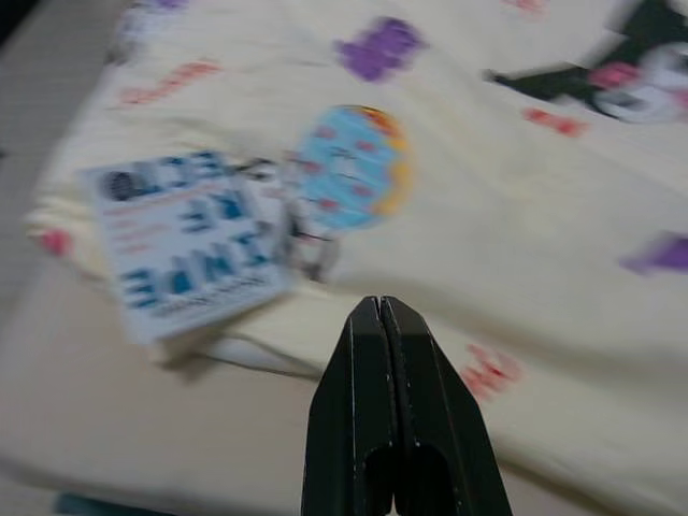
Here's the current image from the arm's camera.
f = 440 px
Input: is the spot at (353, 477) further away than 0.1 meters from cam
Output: no
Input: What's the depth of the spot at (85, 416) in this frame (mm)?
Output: approximately 408 millimeters
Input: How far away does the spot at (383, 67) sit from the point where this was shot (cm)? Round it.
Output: approximately 49 centimeters
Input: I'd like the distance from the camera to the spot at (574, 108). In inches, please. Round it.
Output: approximately 16 inches
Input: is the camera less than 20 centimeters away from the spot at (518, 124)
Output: no
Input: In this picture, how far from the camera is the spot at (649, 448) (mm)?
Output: approximately 265 millimeters
